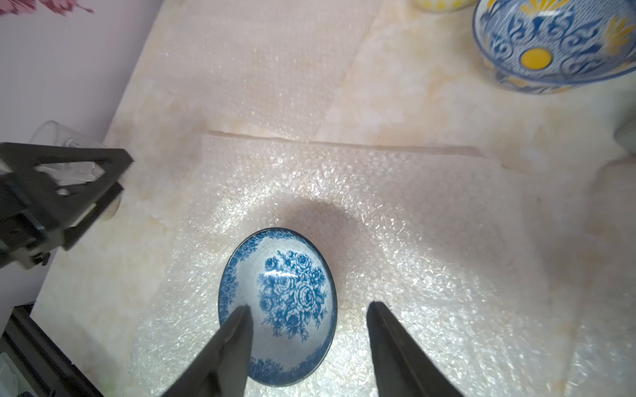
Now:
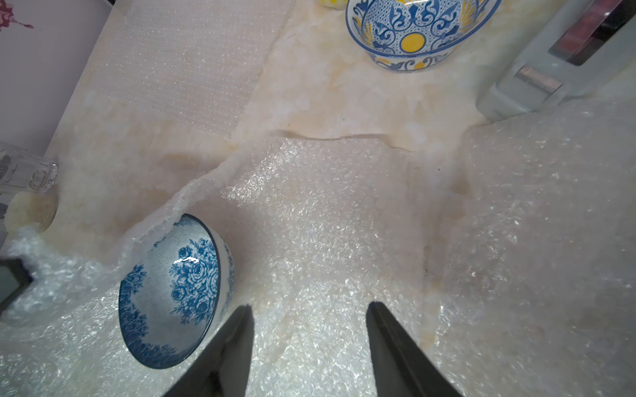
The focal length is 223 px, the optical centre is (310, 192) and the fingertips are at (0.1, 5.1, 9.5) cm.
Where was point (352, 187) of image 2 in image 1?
[459, 211]
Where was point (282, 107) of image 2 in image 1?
[370, 117]
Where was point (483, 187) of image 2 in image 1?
[630, 232]
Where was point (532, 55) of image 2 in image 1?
out of view
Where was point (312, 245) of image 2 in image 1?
[414, 267]
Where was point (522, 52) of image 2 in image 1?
out of view
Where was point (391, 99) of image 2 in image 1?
[504, 119]
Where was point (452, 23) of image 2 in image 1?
[591, 41]
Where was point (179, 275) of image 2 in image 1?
[265, 285]
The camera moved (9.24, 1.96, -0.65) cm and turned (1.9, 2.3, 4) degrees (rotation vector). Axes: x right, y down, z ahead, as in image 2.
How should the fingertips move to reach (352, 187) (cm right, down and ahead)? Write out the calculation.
Match in image 1: (459, 211)
Lens distortion: small
With the camera's turn undone = (459, 211) rotated by (-1.9, -2.3, -4) degrees = (448, 208)
Shift in x = 448 - 352 = 96 px
Pixels from centre = 448 - 310 = 138 px
Depth = (focal length · move right - pixels from centre · move ahead) / shift = (223 · 9.24 - 138 · (-0.65)) / 96 = (2060.52 - (-89.7)) / 96 = 2150.22 / 96 = 22.4 cm
Right of the camera = (x - centre x) · depth / focal length = (352 - 310) · 22.4 / 223 = 4.2 cm
Down from the camera = (y - centre y) · depth / focal length = (187 - 192) · 22.4 / 223 = -0.5 cm
Offset = (right, down, depth) - fingertips = (4.2, -0.5, 22.4) - (0.1, 5.1, 9.5) = (4.1, -5.6, 12.9) cm
Between the fingers? no
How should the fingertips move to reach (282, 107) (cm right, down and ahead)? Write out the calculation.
Match in image 1: (370, 117)
Lens distortion: small
With the camera's turn undone = (370, 117) rotated by (-1.9, -2.3, -4) degrees = (355, 122)
Shift in x = 355 - 282 = 73 px
Pixels from centre = 355 - 310 = 45 px
Depth = (focal length · move right - pixels from centre · move ahead) / shift = (223 · 9.24 - 45 · (-0.65)) / 73 = (2060.52 - (-29.25)) / 73 = 2089.77 / 73 = 28.6 cm
Right of the camera ≈ -3.6 cm
Down from the camera ≈ -10.2 cm
Offset = (right, down, depth) - fingertips = (-3.6, -10.2, 28.6) - (0.1, 5.1, 9.5) = (-3.7, -15.3, 19.1) cm
Between the fingers? no
